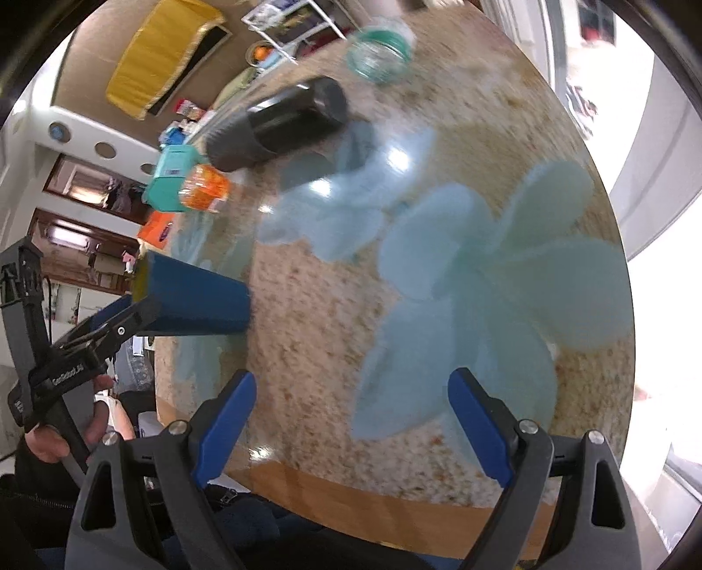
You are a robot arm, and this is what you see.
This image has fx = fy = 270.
(1) Measure how far the cup near <197, 297> and the spot at <498, 213> are from each other. (in cm) Answer in a sentence.
Solution: The straight-line distance between the cup near <197, 297> and the spot at <498, 213> is 25.4 centimetres.
(2) What distance separates the cup near <197, 297> from the camera (cm)? Answer in a sentence.
Solution: From where the picture was taken, the cup near <197, 297> is about 20.4 centimetres away.
(3) Please verify whether the lens is less than 20 centimetres from the spot at <465, 445>. True or false?
Solution: true
(4) From the spot at <486, 194>, how far is the spot at <465, 445> (cm)? Answer in a sentence.
Solution: The distance of the spot at <486, 194> from the spot at <465, 445> is about 18.8 centimetres.
(5) Farther one, the spot at <498, 213> or the spot at <367, 92>? Answer in a sentence.
Solution: Comparing the spot at <367, 92> and the spot at <498, 213>, the more distant object is the spot at <367, 92>.
(6) How far does the spot at <530, 115> sit from the spot at <420, 211> (cm)? Answer in a sentence.
Solution: A string stretched from the spot at <420, 211> to the spot at <530, 115> would measure 14.9 centimetres.
